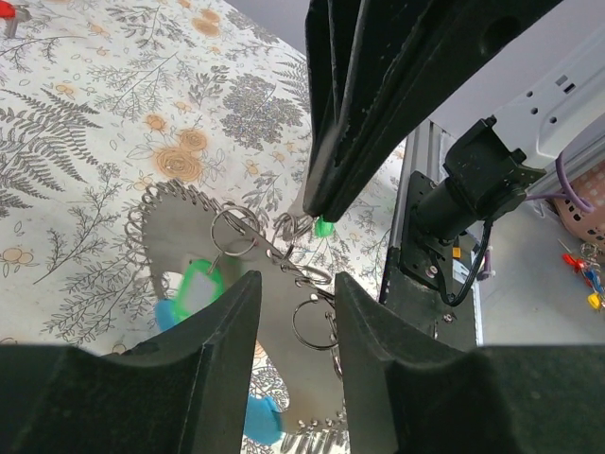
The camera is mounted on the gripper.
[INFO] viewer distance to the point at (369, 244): 41 cm
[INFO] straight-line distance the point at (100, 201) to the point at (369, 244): 27 cm
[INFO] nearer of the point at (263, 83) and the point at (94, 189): the point at (94, 189)
